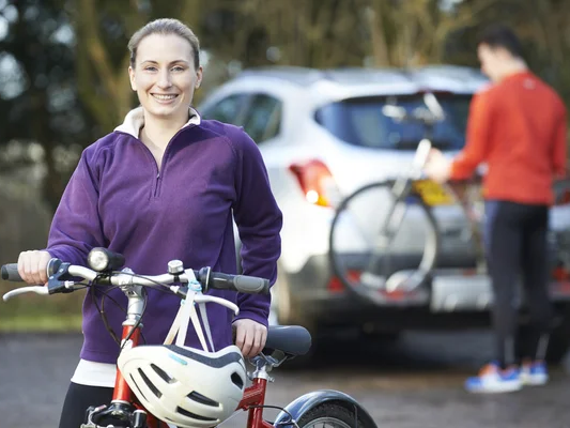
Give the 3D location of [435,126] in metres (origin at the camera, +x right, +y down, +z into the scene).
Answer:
(1.02, -0.59, 11.93)

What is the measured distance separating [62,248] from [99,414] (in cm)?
53

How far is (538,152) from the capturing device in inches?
448

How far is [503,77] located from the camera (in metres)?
11.5

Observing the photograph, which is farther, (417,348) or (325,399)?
(417,348)

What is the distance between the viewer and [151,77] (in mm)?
4828

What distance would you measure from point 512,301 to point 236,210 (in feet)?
20.9

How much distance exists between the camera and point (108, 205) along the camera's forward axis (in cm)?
481

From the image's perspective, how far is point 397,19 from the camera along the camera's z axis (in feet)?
76.1

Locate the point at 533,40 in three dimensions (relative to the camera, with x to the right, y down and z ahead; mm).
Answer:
(3557, -2492, 25241)

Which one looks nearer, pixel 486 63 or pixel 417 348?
pixel 486 63

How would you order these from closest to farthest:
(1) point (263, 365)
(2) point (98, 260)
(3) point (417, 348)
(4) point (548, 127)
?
(2) point (98, 260)
(1) point (263, 365)
(4) point (548, 127)
(3) point (417, 348)

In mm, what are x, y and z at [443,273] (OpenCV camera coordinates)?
(1035, 388, 11503)

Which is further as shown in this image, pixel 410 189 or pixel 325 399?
pixel 410 189

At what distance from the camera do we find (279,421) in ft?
17.5

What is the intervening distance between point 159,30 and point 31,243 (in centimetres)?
2526

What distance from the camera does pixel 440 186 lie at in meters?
11.7

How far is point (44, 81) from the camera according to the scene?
89.4 ft

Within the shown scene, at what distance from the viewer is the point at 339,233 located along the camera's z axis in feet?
37.5

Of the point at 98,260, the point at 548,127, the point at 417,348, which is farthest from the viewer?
the point at 417,348

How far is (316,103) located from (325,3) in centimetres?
1396

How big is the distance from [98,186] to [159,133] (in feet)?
0.75

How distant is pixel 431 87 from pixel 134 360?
8.03 meters
